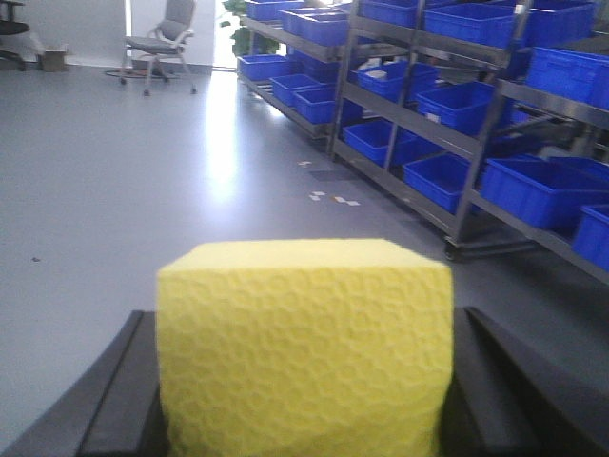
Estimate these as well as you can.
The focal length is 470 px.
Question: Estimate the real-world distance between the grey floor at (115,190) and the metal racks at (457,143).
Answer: Approx. 1.73 meters.

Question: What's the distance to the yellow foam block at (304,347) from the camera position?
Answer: Approx. 0.08 meters.

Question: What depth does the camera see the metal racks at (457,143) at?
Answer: Approx. 2.29 meters.

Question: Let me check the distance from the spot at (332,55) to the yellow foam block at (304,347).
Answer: Approx. 3.37 meters.

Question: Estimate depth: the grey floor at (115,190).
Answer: Approx. 2.44 meters.

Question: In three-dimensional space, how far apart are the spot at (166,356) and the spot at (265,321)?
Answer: Approx. 0.02 meters.

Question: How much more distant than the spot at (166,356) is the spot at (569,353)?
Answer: Approx. 1.70 meters.

